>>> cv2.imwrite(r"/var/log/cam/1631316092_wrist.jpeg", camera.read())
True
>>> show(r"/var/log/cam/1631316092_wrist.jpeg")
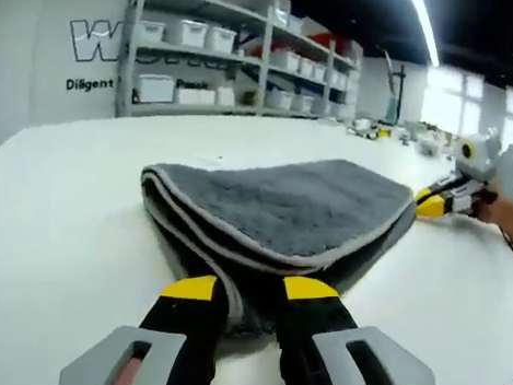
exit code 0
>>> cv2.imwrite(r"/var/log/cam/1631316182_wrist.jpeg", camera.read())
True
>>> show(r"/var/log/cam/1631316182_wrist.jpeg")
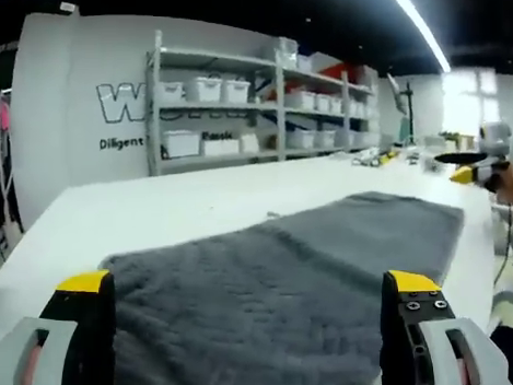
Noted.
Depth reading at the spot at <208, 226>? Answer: 0.46 m.
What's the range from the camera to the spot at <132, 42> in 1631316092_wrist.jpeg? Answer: 1.35 m.
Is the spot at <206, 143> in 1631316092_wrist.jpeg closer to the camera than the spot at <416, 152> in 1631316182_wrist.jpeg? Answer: Yes.
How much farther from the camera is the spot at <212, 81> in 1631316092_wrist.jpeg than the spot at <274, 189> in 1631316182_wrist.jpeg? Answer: 1.94 m.
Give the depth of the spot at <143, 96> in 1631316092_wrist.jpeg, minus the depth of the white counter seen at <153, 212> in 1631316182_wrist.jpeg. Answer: 1.35 m.
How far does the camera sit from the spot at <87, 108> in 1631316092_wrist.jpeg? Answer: 1.79 m.
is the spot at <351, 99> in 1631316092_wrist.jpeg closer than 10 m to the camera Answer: Yes.
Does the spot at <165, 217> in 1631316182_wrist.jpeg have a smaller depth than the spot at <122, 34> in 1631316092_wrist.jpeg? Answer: Yes.
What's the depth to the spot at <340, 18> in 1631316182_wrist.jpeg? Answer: 2.61 m.
